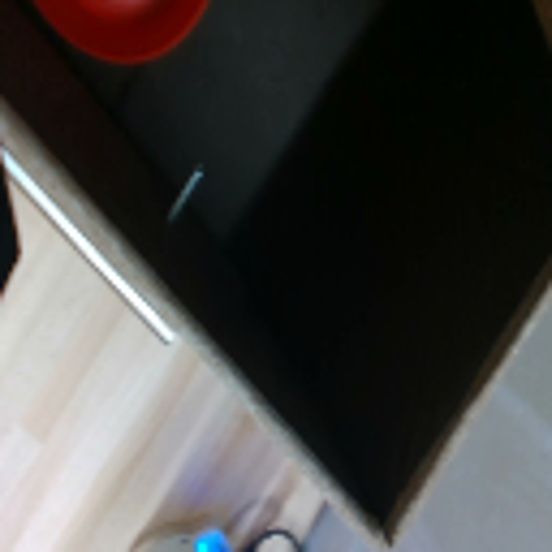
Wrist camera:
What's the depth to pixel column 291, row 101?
I'd estimate 39.0 cm.
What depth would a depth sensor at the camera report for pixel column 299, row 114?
39.2 cm, roughly.
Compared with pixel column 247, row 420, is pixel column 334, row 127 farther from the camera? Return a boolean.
false
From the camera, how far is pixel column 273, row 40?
Approximately 37.7 cm.
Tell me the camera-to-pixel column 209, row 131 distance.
Approximately 37.5 cm.
